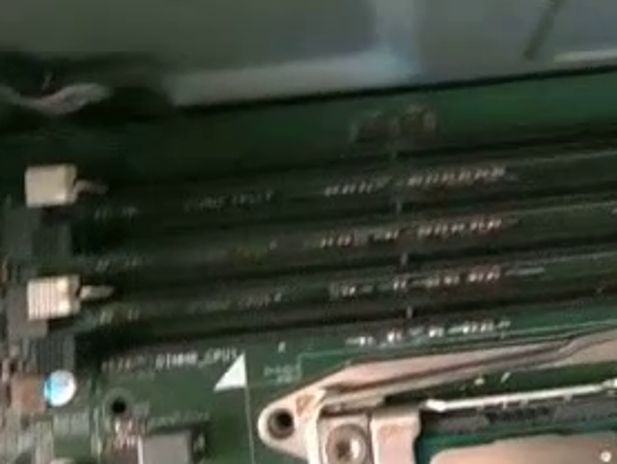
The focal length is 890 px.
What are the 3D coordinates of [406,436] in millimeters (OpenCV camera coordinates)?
(19, 38, 170)

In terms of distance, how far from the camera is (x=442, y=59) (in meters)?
0.157

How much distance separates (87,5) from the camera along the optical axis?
0.408 ft

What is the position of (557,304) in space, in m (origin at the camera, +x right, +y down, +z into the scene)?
(0.049, 0.014, 0.171)

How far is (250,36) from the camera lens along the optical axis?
0.145 meters

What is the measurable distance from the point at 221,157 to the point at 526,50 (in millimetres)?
65

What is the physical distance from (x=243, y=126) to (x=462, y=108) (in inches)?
1.74

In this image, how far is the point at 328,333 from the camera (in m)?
0.178

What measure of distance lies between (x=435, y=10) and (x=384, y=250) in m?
0.061

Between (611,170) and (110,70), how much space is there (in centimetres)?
9.7

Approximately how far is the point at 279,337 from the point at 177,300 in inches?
0.85

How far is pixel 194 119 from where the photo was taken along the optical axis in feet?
0.601

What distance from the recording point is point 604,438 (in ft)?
0.540

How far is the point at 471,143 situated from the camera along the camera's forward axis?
17.4 cm

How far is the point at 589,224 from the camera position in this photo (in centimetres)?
17.0

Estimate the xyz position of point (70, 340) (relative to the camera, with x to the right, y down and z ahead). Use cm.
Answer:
(-4.2, 1.9, 16.9)

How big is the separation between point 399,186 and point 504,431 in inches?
2.02

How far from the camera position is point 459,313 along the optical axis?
0.174m
